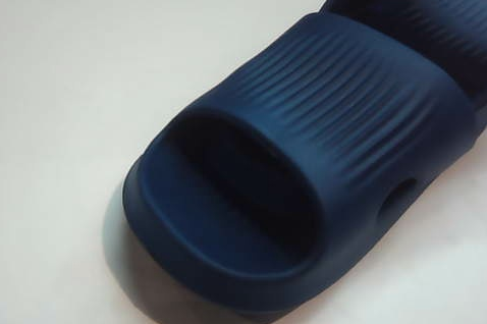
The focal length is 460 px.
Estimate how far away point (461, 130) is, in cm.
20.8
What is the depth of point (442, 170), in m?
0.23
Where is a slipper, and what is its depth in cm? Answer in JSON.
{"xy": [278, 177], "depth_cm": 19.9}
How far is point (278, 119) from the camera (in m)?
0.20
